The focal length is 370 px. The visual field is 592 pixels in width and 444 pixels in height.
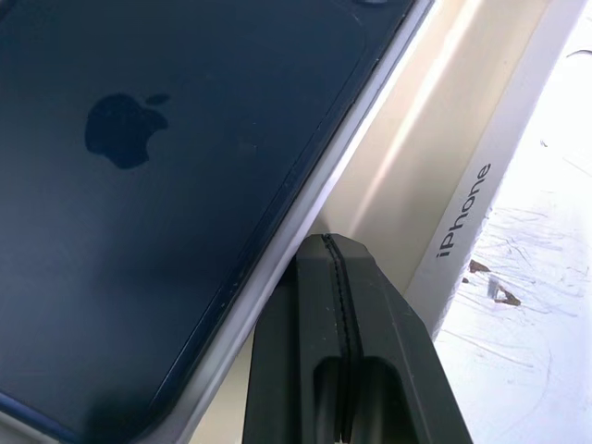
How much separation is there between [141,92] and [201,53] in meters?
0.018

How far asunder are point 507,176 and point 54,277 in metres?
0.108

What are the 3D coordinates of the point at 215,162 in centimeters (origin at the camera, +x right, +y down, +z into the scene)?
(-1.8, -1.4, 8.6)

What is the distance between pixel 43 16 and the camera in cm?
8.9

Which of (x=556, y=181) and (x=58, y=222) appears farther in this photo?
(x=556, y=181)

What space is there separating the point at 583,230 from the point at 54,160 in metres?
0.145

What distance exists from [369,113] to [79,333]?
0.258 ft

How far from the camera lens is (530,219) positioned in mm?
110

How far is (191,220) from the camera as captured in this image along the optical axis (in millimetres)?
82

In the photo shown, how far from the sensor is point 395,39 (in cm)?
8.6

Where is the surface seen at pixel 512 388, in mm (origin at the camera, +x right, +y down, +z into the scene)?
(60, 45, 97)

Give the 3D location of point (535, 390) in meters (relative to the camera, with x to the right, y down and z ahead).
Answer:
(0.066, 0.046, 0.097)

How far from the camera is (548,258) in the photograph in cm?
10.9

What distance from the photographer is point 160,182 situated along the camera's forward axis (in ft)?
0.276

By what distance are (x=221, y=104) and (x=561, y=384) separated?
0.383 feet

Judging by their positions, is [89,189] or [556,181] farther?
[556,181]

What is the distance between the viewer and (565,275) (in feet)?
0.358

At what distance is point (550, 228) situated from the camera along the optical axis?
109 millimetres

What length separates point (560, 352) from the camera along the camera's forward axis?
0.330 feet
